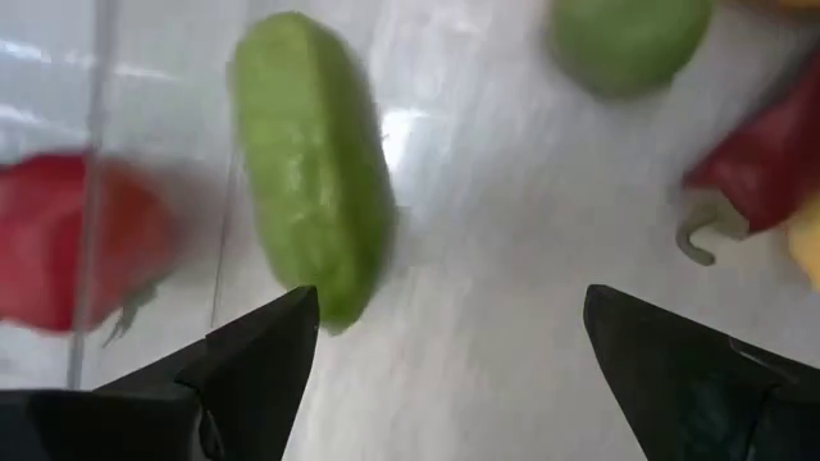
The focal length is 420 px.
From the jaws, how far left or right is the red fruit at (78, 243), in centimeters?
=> Around 13.2 centimeters to the left.
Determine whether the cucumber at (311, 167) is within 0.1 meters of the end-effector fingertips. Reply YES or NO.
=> YES.
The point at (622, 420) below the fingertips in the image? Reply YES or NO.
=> YES.
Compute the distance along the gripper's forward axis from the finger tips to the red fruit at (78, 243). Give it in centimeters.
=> Around 4.2 centimeters forward.
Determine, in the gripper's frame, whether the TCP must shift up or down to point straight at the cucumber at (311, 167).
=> The gripper should go up.
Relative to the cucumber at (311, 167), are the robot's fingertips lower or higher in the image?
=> In the image, the robot's fingertips appear lower than the cucumber at (311, 167).
